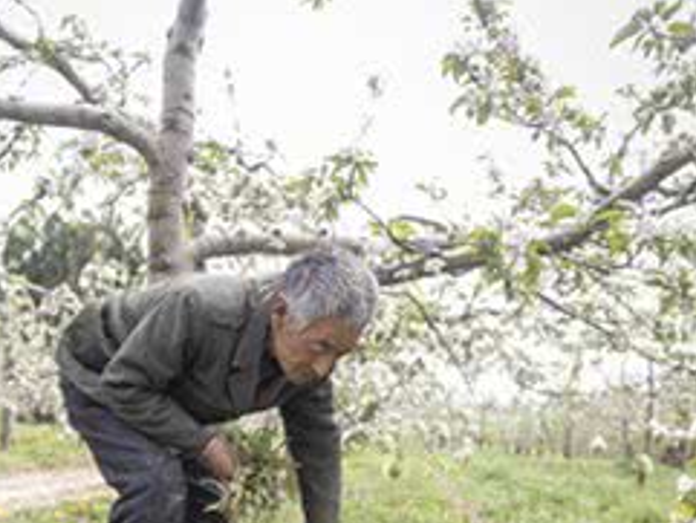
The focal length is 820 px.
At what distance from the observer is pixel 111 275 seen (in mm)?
7619

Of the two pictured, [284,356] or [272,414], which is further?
[272,414]

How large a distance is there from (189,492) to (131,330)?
2.59 ft

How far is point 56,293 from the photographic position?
258 inches

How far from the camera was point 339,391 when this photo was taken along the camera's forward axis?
618cm

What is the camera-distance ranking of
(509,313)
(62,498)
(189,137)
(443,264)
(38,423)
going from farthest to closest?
(38,423) > (62,498) > (509,313) > (189,137) > (443,264)

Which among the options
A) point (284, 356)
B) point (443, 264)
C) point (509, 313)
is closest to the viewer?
point (284, 356)

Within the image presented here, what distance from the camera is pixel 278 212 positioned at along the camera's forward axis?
231 inches

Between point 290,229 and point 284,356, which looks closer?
point 284,356

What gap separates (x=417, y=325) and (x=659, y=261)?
1.99m

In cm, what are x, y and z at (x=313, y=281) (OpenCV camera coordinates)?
(-14, 8, 303)

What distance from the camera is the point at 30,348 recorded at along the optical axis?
27.4 ft

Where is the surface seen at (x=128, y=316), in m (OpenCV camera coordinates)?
(-0.96, 0.24, 3.49)

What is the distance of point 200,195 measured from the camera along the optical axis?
6427 millimetres

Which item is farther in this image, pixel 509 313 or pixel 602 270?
pixel 509 313

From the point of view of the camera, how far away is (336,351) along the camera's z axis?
120 inches

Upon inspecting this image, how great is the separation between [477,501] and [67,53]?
9474mm

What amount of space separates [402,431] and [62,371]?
11.6ft

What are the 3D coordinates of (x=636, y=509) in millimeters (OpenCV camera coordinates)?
(4020, 3520, 11657)

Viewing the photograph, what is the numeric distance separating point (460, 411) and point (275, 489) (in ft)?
10.5

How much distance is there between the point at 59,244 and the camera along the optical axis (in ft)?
81.4

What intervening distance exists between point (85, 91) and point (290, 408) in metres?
2.83

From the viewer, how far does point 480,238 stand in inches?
128
